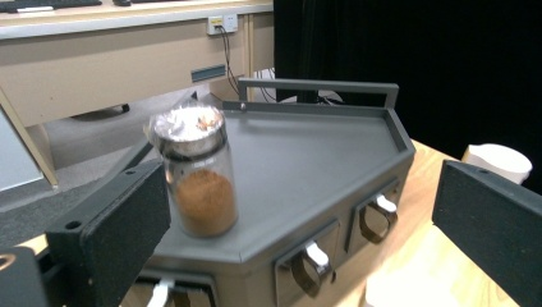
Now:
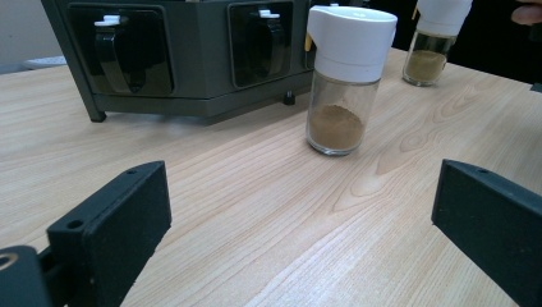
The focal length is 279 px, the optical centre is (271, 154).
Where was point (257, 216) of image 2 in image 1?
out of view
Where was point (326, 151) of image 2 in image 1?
out of view
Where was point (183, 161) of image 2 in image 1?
out of view
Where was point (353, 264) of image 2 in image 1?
out of view
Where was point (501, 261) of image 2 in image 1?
on the gripper
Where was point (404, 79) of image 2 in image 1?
hidden
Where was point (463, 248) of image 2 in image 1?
on the gripper
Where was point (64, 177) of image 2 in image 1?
out of view
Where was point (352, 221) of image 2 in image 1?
out of view
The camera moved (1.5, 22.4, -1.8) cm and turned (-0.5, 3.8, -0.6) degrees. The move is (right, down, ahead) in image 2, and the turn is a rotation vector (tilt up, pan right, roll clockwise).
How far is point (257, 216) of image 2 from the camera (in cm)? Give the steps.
Same point in image 1: out of view, so can't triangulate
Depth ≈ 22.7 cm
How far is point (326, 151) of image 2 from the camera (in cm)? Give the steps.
Same point in image 1: out of view, so can't triangulate
Depth ≈ 29.0 cm
